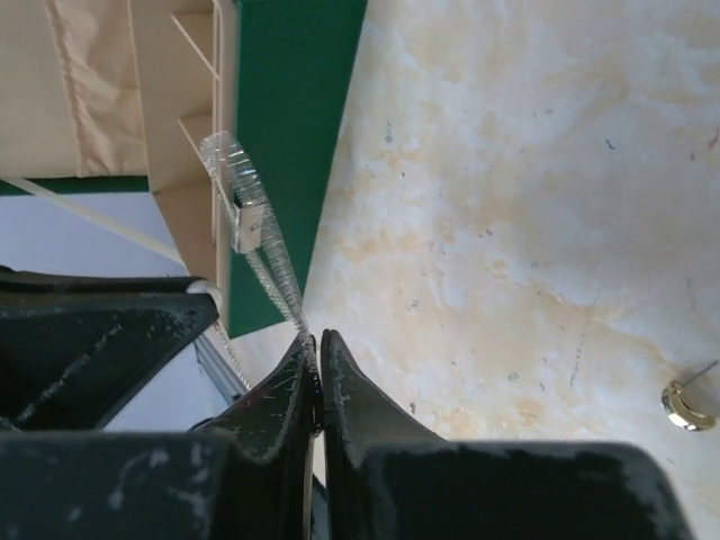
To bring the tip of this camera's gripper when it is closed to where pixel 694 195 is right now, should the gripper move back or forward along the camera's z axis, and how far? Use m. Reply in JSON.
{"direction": "back", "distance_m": 0.024}

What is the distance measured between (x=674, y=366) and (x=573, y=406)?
4.2 centimetres

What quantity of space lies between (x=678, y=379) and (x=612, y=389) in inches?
0.86

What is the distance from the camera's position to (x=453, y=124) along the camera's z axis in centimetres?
18.5

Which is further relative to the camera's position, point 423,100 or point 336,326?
point 336,326

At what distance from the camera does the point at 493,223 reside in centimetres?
18.3

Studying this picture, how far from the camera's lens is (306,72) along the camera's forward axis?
21.6 cm

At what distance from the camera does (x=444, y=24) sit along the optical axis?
17.6cm

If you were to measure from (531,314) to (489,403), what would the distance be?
0.053 m

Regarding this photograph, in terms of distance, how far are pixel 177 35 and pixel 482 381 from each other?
0.998 feet

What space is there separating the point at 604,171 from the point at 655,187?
15 millimetres

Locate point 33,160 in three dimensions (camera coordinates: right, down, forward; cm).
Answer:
(-26.9, -9.0, 38.2)

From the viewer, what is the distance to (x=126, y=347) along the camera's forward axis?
0.180 meters

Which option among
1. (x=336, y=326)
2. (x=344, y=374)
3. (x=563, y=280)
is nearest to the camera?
(x=344, y=374)

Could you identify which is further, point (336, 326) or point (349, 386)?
point (336, 326)

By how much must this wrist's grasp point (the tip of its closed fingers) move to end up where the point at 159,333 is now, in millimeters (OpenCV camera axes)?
(-65, 3, 35)

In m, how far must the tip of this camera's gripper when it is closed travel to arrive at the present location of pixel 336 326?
0.171

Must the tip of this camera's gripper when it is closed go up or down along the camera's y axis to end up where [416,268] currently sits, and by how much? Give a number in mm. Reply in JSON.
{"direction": "up", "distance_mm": 22}

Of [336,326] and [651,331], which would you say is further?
[336,326]

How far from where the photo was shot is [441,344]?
229 mm

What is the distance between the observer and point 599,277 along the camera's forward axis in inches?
5.99

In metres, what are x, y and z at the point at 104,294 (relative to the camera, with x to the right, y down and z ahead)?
(-0.095, 0.009, 0.175)

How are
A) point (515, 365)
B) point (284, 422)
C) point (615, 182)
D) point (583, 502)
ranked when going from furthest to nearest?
point (515, 365), point (615, 182), point (284, 422), point (583, 502)

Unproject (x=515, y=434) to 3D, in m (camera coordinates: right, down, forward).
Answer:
(0.064, 0.068, 0.203)

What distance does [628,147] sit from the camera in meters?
0.135

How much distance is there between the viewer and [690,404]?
0.457 feet

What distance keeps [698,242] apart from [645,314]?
26 mm
